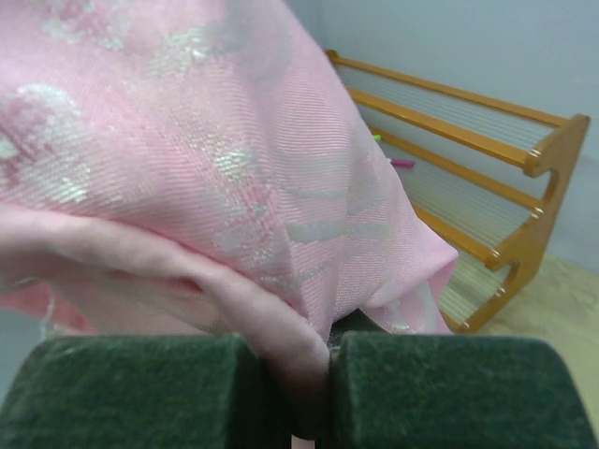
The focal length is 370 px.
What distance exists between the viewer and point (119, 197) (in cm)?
6.7

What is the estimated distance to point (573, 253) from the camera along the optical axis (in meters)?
0.616

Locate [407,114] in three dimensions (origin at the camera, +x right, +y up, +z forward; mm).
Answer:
(147, 166, 530)

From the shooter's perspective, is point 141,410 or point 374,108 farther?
point 374,108

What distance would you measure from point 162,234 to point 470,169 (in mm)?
630

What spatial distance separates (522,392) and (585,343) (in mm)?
653

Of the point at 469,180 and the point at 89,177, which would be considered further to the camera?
the point at 469,180

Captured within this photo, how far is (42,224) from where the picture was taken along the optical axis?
66 millimetres

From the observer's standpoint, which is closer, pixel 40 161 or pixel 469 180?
pixel 40 161

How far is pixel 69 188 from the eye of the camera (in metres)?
0.066

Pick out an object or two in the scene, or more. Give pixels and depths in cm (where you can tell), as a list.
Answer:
- rack (468, 187): 61.1 cm
- pillowcase (187, 140)

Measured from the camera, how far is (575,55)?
0.456 metres

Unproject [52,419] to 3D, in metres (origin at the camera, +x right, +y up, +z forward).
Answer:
(-0.021, -0.016, 0.030)

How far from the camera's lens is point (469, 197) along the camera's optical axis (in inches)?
23.83

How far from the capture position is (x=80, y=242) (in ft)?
0.217

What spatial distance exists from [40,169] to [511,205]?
608 millimetres

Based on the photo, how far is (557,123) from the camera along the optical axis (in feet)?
1.434

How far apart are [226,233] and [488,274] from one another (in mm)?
669
